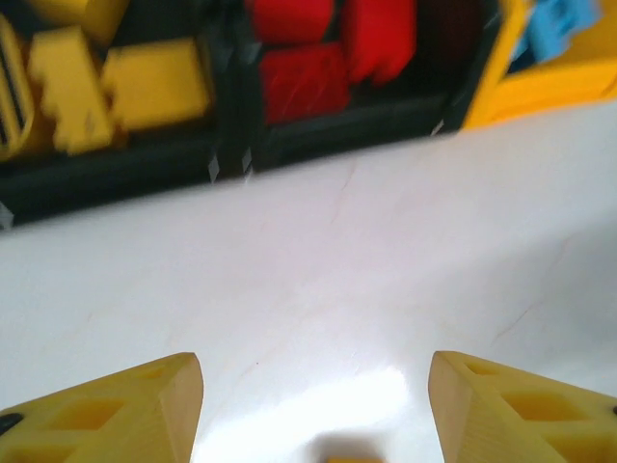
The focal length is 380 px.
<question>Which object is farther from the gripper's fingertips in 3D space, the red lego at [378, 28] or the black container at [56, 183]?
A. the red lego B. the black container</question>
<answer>A</answer>
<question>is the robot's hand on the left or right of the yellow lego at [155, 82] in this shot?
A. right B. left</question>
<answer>A</answer>
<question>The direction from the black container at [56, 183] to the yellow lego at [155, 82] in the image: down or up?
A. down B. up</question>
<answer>B</answer>
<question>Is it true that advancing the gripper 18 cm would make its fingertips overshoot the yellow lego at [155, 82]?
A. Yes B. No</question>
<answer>A</answer>
